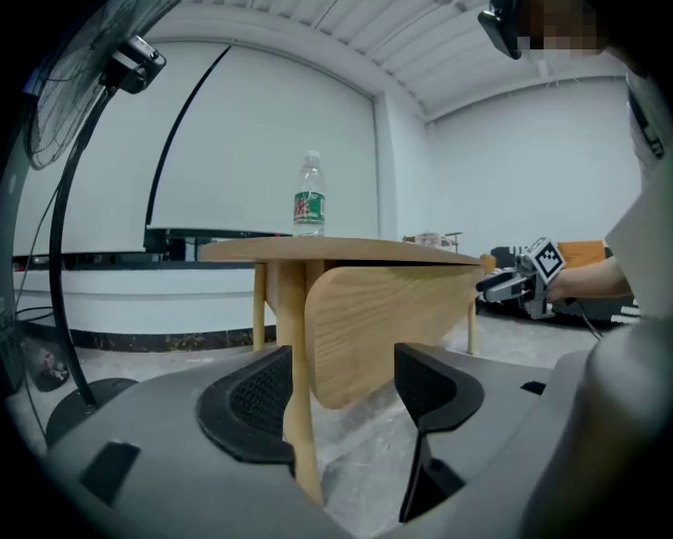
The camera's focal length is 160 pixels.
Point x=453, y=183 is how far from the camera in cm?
The camera is 170 cm from point x=453, y=183.
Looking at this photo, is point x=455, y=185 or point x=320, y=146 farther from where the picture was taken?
Point x=455, y=185, it's more distant.
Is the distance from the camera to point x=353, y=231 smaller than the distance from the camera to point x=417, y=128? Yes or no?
Yes
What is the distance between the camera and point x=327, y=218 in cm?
I'd say 119 cm.
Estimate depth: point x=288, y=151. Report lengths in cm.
Around 98 cm.
